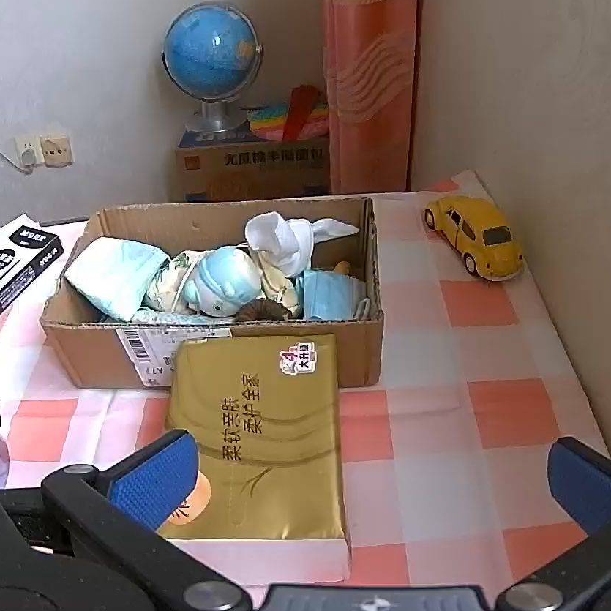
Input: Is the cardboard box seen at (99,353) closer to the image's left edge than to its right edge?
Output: yes
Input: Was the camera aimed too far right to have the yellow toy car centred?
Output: no
